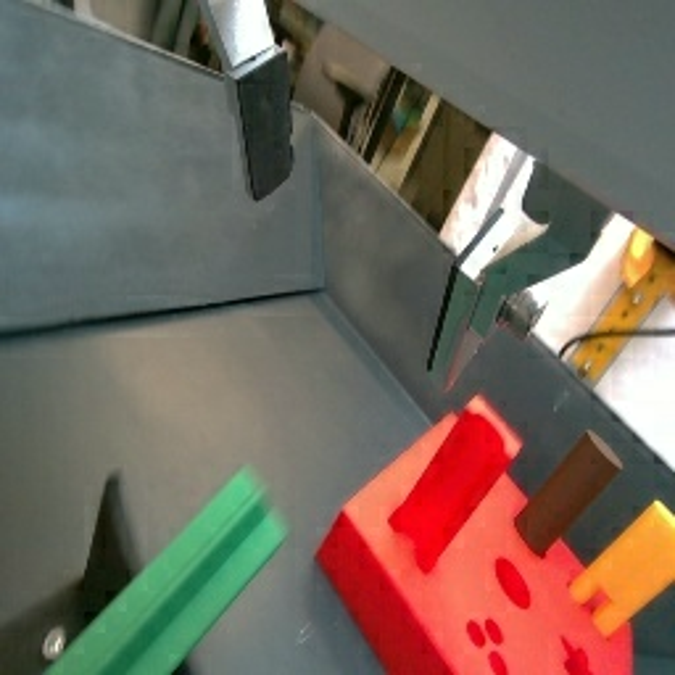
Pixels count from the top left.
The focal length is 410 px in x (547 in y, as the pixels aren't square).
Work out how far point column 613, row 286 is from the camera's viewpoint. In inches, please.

20.0

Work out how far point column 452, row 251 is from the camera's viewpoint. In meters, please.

0.551

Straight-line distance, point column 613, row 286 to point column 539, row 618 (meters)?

0.330

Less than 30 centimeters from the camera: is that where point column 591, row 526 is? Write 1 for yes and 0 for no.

0

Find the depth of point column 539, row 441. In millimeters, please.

495

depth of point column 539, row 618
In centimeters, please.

34.2

